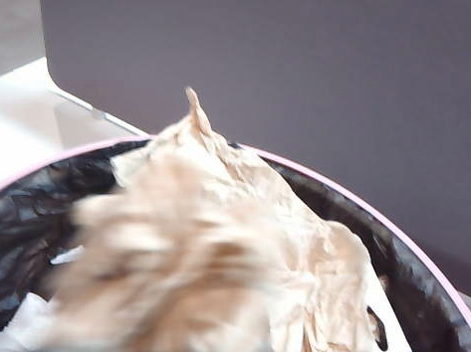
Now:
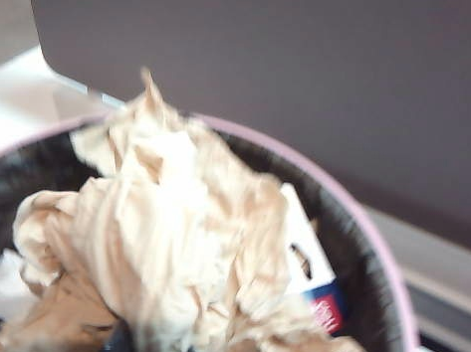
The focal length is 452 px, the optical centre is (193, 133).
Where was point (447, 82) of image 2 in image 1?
out of view
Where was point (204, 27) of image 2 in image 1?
[228, 50]
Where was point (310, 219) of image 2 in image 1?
[378, 275]
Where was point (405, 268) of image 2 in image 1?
hidden
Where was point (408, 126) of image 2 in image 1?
[442, 168]
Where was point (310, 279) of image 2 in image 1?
[384, 350]
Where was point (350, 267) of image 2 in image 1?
[432, 338]
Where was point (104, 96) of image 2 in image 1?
[109, 115]
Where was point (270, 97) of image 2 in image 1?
[293, 128]
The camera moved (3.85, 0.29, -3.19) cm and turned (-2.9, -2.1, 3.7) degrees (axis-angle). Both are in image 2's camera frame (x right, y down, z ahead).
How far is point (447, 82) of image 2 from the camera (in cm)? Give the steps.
Match in image 1: out of view, so can't triangulate
Depth by eye ≈ 41.6 cm
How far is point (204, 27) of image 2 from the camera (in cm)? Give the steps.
Match in image 1: (228, 50)
Lens distortion: small
Without the rotation = (228, 50) rotated by (2.9, 2.1, -3.7) degrees = (239, 23)
Shift in x = 239 - 204 = 35 px
Pixels from centre = 239 - 193 = 46 px
Depth = (focal length × move right - pixels from centre × move ahead) / shift = (452 × 3.85 - 46 × (-3.19)) / 35 = (1740.2 - (-146.74)) / 35 = 1886.94 / 35 = 53.9 cm
